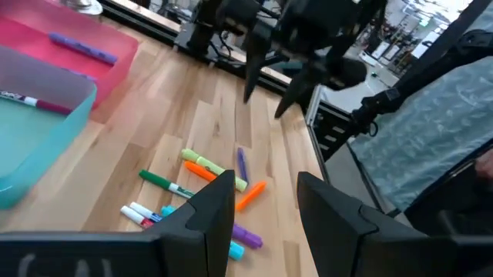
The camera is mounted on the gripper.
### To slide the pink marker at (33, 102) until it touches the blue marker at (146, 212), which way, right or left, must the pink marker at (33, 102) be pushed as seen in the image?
right

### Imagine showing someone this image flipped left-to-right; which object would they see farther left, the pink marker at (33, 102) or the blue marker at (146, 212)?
the blue marker

